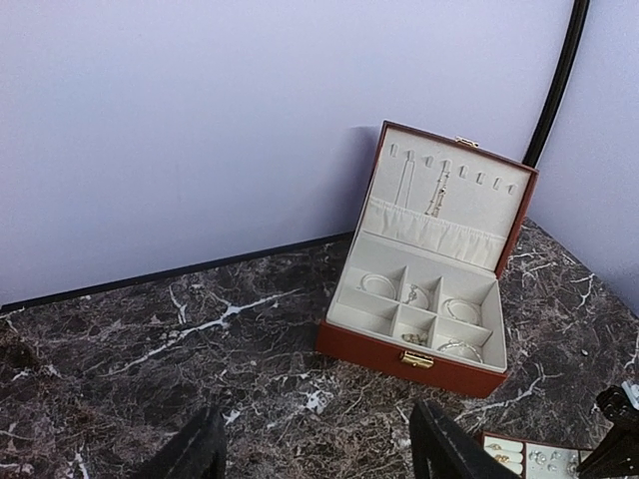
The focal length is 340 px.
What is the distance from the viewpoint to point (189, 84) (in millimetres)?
351

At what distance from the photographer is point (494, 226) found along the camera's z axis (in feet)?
1.479

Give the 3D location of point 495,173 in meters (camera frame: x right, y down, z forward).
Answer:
(0.257, -0.094, 0.424)

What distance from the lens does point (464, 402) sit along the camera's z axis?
36.0cm

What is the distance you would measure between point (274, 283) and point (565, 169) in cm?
77.5

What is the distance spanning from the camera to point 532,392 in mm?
371

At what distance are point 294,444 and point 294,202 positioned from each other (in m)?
0.348

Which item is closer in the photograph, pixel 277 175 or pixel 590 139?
pixel 277 175

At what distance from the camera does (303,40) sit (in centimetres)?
37.6

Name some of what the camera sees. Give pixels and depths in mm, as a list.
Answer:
- open red jewelry box [419,354]: 351 mm

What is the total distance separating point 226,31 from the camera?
13.02 inches

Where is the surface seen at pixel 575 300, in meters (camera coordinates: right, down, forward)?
(0.516, 0.117, 0.525)

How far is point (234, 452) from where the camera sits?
11.52 inches

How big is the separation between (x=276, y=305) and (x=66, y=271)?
31.4 cm

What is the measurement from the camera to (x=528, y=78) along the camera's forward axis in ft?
1.958

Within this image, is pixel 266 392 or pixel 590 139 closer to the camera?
pixel 266 392

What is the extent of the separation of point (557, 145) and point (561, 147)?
0.013 m

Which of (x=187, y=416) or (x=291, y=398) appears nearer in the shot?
(x=187, y=416)
